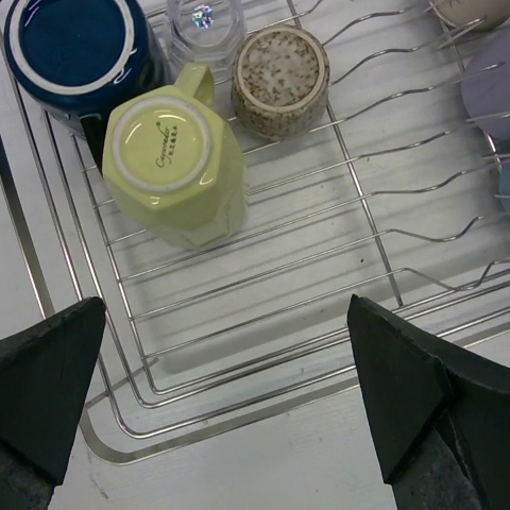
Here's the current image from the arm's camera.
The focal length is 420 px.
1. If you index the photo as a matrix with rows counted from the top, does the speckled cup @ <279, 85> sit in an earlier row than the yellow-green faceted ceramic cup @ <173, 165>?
yes
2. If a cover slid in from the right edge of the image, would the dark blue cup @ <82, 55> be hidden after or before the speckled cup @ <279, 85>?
after
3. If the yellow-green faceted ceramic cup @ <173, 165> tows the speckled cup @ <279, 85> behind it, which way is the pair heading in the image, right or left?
left
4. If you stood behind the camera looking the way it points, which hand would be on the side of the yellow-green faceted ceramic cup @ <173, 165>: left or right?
left
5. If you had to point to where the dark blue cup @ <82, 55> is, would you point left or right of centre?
left
